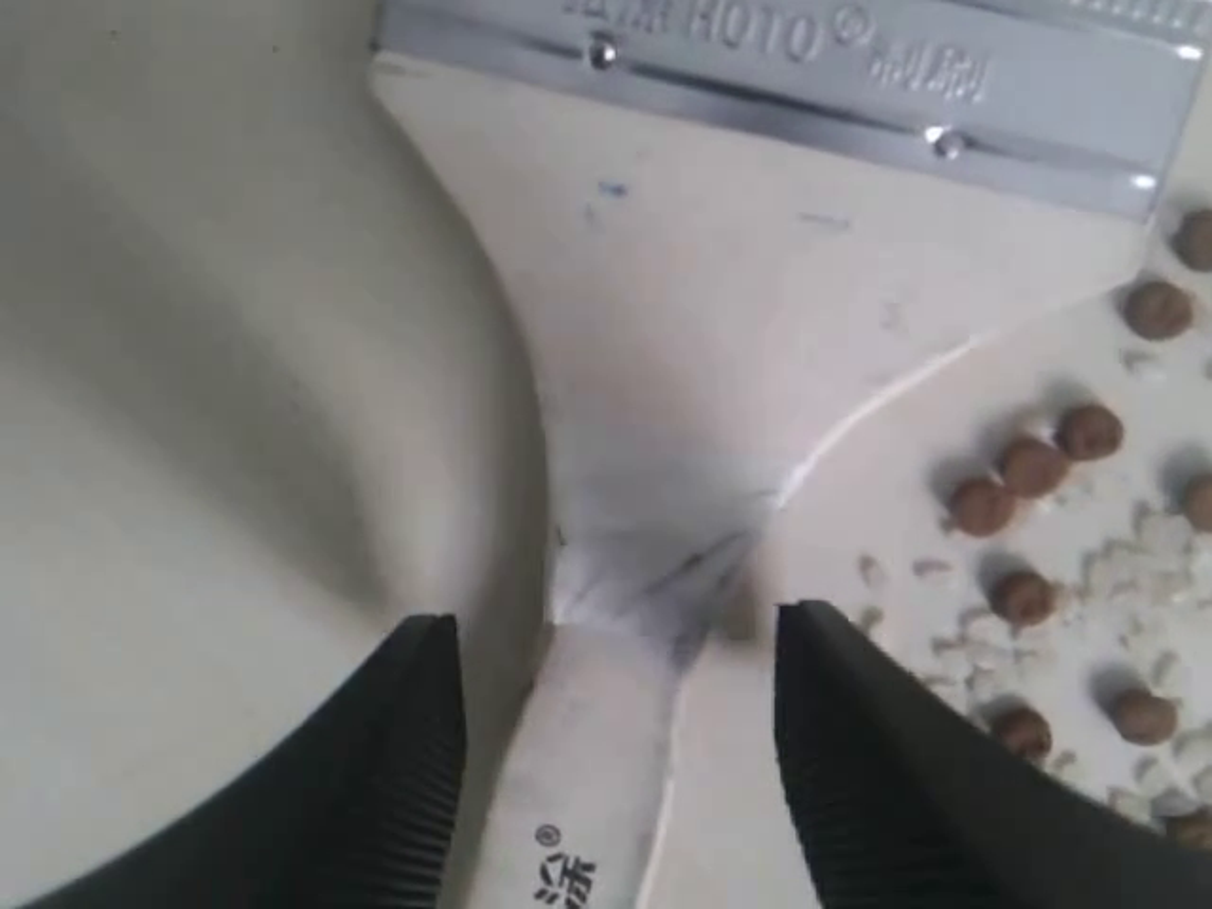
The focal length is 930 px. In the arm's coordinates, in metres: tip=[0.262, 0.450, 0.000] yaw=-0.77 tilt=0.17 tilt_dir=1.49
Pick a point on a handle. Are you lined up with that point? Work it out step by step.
Handle: at (625, 476)
Spot straight below the gripper: (616, 671)
Offset right in the picture ≈ 0.001 m
Offset up in the picture ≈ 0.026 m
Picture right, in the arm's axes = (cos(yaw), sin(yaw)) = (cos(-0.77), sin(-0.77)) = (0.718, -0.696)
Picture up, in the arm's axes = (-sin(yaw), cos(yaw)) = (0.696, 0.718)
Move = offset right · picture right + offset up · picture up = 0.001 · (0.718, -0.696) + 0.026 · (0.696, 0.718) = (0.019, 0.018) m
New position = tip + move = (0.262, 0.450) + (0.019, 0.018) = (0.281, 0.468) m
Length of the move = √(0.019² + 0.018²) = 0.026 m
Lined up (within 0.02 m)? 0.026 ≥ 0.02, so no
